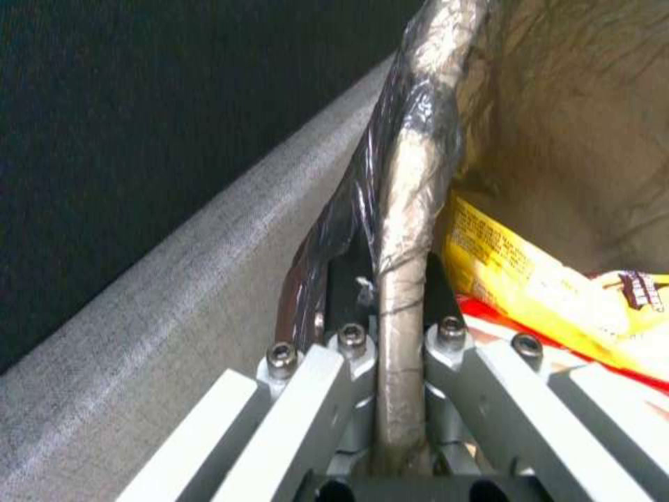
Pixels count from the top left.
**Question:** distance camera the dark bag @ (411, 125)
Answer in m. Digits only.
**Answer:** 0.099

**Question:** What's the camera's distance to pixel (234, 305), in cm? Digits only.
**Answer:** 25.9

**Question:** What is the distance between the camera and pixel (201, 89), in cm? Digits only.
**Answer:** 19.8

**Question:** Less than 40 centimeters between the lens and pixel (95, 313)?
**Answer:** yes

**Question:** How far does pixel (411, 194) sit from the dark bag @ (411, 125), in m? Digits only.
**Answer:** 0.015

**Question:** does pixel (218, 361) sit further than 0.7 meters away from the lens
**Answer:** no

